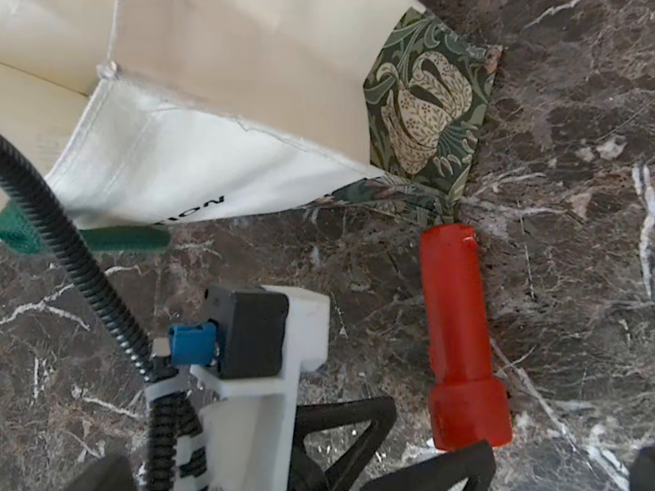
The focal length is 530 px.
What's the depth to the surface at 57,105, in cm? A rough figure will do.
Depth: 43 centimeters.
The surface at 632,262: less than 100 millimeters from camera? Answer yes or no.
no
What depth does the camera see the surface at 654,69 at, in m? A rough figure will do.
Maybe 0.29 meters.
